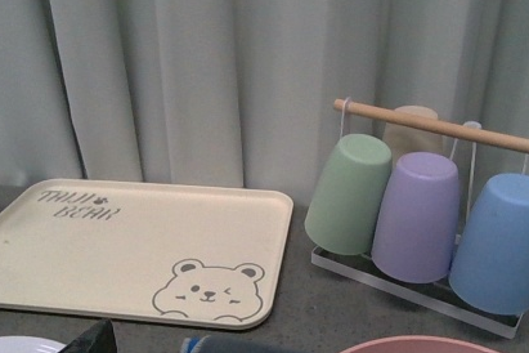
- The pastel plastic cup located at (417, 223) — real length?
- ~0.123 m
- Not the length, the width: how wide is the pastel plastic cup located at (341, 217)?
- ~0.065 m
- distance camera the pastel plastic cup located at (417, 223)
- ~0.453 m
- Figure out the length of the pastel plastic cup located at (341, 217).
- ~0.121 m
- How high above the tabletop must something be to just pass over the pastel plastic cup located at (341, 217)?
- ~0.161 m
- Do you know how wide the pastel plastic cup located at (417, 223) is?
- ~0.070 m
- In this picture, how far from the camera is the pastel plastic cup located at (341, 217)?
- ~0.505 m
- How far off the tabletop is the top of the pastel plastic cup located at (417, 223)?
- ~0.162 m
